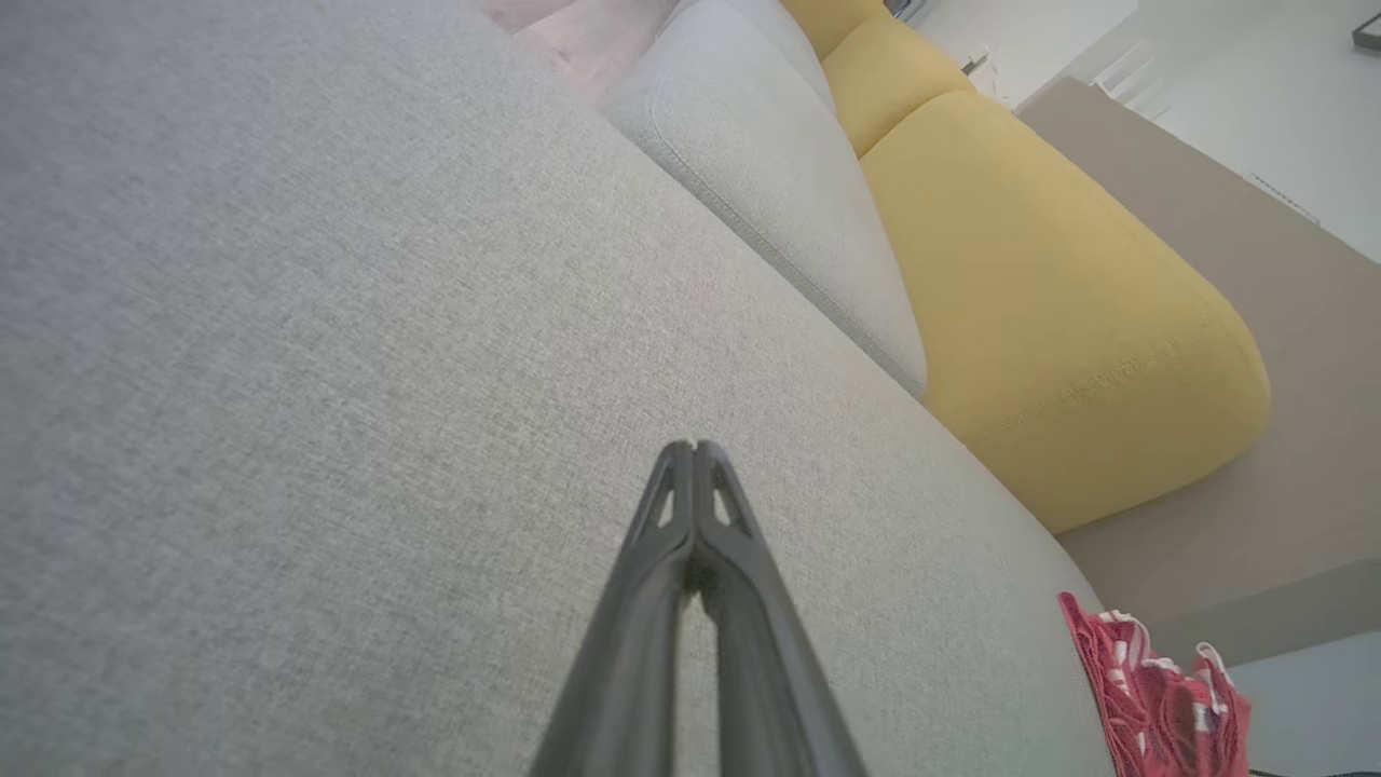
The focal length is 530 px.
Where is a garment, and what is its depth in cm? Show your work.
Location: (1154, 701)
Opposite edges: (1098, 704), (1222, 662)
Size in the image = sqrt((1222 - 1098)^2 + (704 - 662)^2) = 131 px
True size ≈ 10.6 cm
Distance = focal length * true size / size in the image = 530 * 10.6 / 131 = 42.9 cm
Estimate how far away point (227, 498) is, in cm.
12.4
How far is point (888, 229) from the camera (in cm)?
116.7
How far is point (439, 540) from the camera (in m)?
0.151
